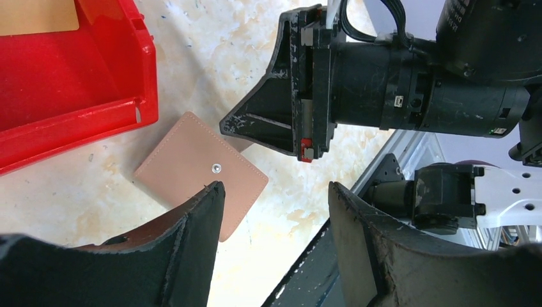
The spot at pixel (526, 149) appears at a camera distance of sixteen centimetres.
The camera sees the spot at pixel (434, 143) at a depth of sixty-five centimetres.
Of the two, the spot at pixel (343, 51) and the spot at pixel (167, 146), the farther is the spot at pixel (167, 146).
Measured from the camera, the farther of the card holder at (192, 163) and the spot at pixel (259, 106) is the card holder at (192, 163).
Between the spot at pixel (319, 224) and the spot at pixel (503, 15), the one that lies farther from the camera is the spot at pixel (319, 224).
